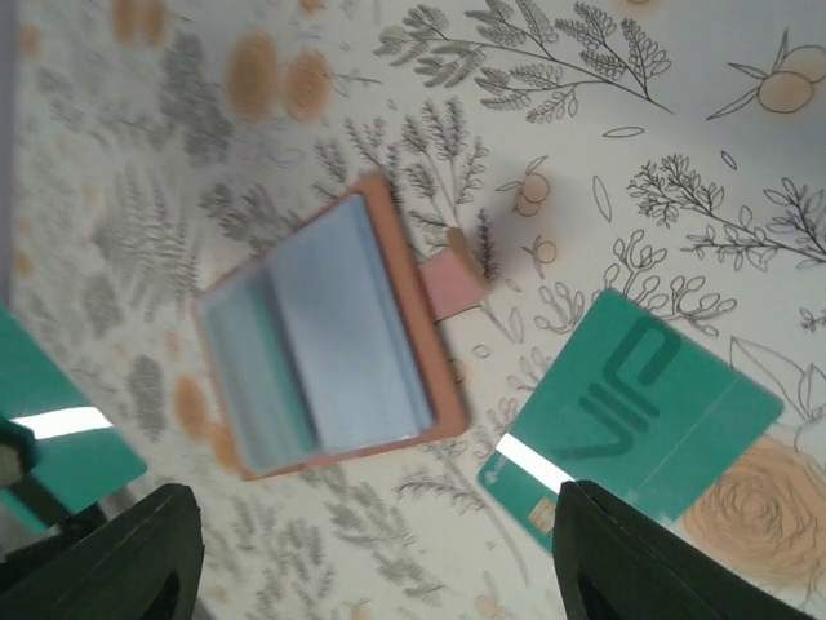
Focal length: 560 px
* **the teal-green plastic card located at column 642, row 416 distance to camera (cm):** 16
* **the teal-green plastic card located at column 642, row 416 left/right from fingers (cm; use signs: + is left):** -7
